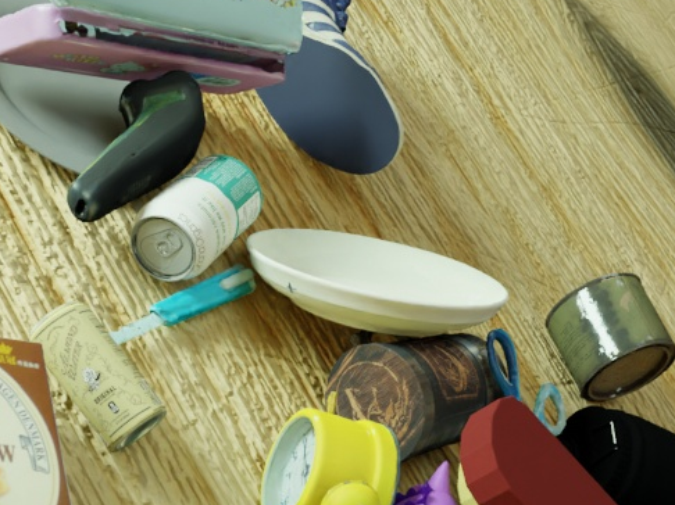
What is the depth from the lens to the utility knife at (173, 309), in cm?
79.7
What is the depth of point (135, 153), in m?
0.791
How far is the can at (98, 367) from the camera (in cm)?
70.5
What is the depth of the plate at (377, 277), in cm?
87.5
